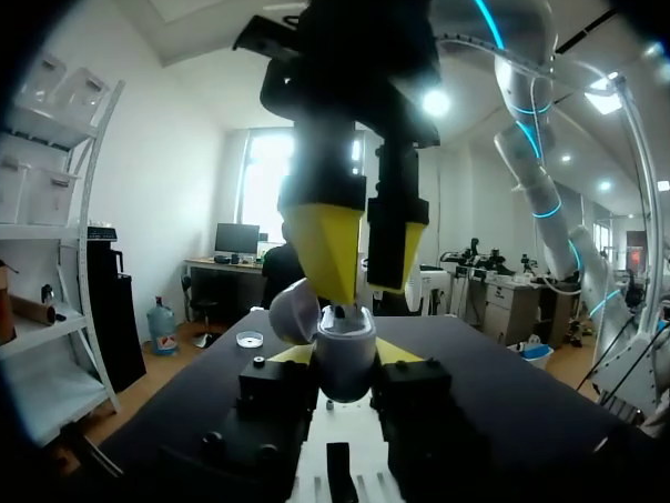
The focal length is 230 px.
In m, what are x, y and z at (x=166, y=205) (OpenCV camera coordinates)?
(-1.660, -0.445, 1.835)

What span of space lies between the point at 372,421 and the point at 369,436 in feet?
0.098

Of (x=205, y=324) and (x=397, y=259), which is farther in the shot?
(x=205, y=324)

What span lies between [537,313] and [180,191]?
3618mm

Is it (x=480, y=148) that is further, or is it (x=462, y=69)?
(x=480, y=148)

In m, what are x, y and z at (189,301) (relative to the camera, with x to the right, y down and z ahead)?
(-1.367, 0.463, 1.843)

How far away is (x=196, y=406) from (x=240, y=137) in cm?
344.7

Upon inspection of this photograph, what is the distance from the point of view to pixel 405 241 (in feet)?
0.334

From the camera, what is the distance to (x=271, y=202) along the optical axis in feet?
9.850

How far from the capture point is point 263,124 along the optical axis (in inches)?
108.68

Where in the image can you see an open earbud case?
[345, 340]

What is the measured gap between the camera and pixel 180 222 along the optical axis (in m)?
2.096

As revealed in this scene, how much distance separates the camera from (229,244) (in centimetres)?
256.6

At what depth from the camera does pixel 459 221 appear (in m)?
2.903

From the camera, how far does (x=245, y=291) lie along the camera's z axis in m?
2.500

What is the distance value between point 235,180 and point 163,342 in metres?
2.272

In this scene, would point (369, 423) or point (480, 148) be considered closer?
point (369, 423)

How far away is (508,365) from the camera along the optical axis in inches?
13.13
